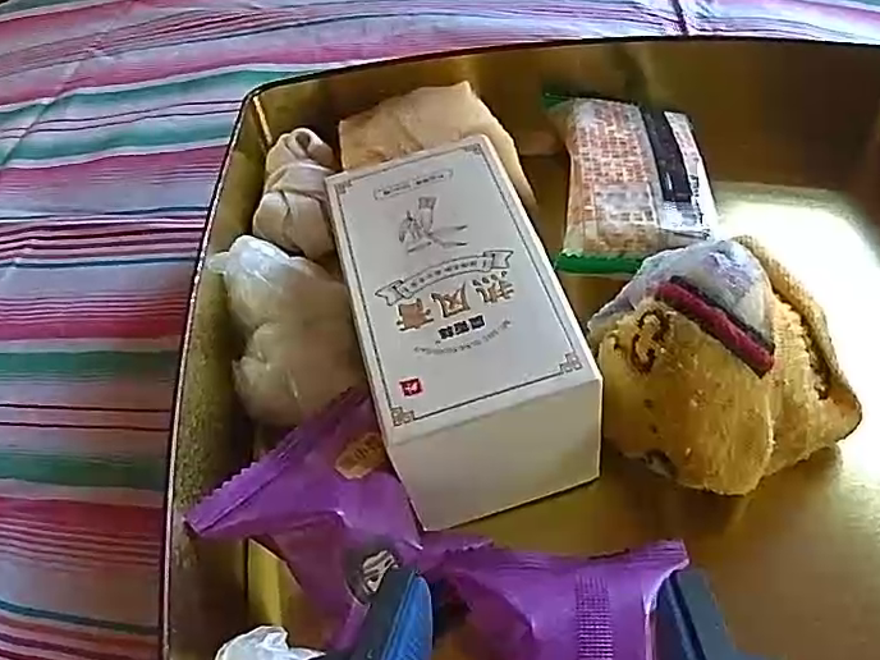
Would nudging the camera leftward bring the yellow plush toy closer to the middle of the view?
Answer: No.
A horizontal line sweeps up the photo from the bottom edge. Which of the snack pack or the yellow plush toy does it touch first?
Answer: The yellow plush toy.
